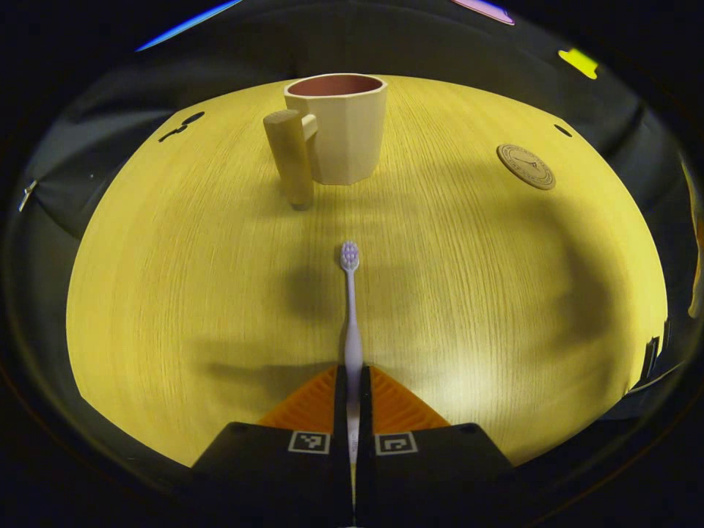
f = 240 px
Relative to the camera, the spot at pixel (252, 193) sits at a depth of 194 mm.
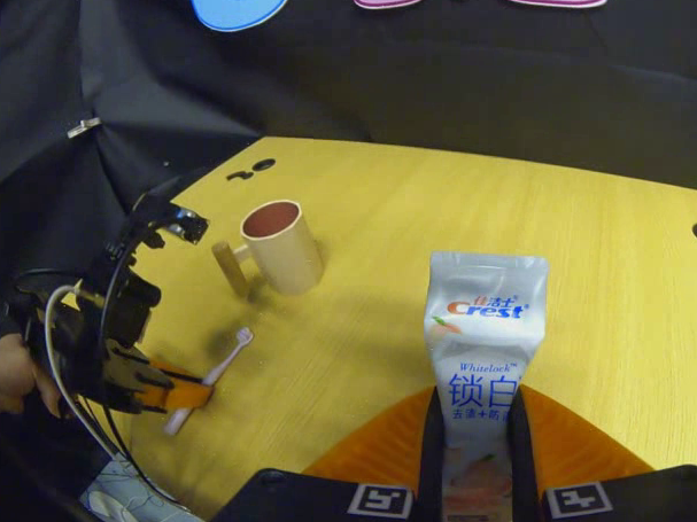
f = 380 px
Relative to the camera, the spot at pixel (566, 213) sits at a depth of 462 mm.
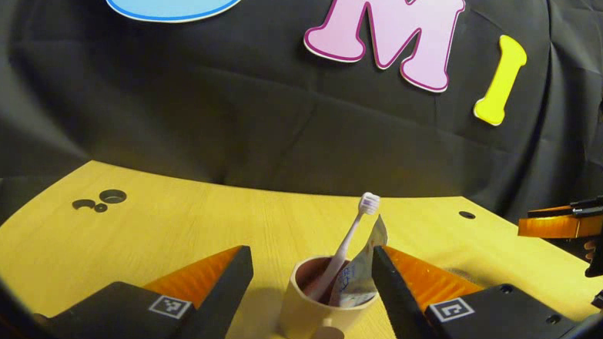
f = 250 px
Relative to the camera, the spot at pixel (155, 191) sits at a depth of 398 mm.
